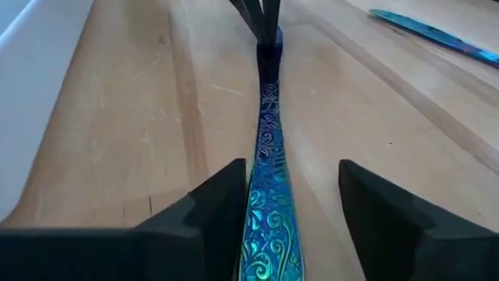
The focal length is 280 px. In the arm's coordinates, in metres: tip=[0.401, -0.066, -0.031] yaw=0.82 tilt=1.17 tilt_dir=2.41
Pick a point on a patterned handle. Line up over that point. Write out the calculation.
Patterned handle: at (271, 187)
Where the gripper would land: (293, 175)
Error right in the image ≈ -0.008 m
Error up in the image ≈ -0.013 m
Image right, in the arm's axes = (cos(yaw), sin(yaw)) = (cos(0.82), sin(0.82)) = (0.682, 0.731)
Image up, in the arm's axes = (-sin(yaw), cos(yaw)) = (-0.731, 0.682)
Move = error right × image right + error up × image up = -0.008 × (0.682, 0.731) + (-0.013) × (-0.731, 0.682) = (0.004, -0.015) m
Goal = tip + move = (0.401, -0.066) + (0.004, -0.015) = (0.405, -0.081) m
Length of the move = √(0.004² + (-0.015)²) = 0.016 m
Lined up before moving (within 0.02 m)? 0.016 < 0.02, so yes
